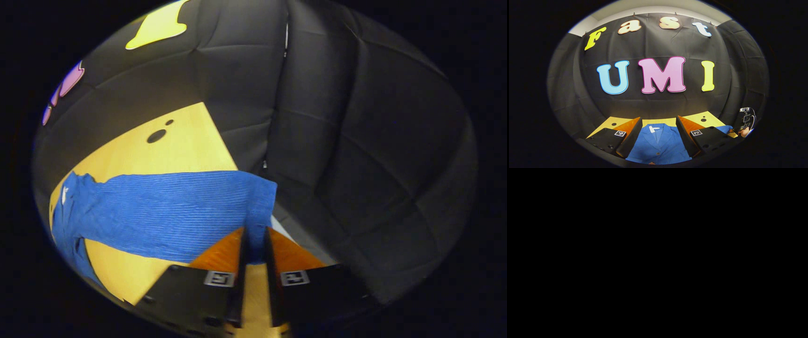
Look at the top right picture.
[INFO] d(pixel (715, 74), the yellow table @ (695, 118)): 20 inches
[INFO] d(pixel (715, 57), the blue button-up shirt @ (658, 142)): 37 inches
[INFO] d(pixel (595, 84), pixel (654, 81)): 24 inches
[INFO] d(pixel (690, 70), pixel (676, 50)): 9 inches
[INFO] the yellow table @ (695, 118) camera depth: 24 inches
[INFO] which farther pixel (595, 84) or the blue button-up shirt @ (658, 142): Pixel (595, 84)
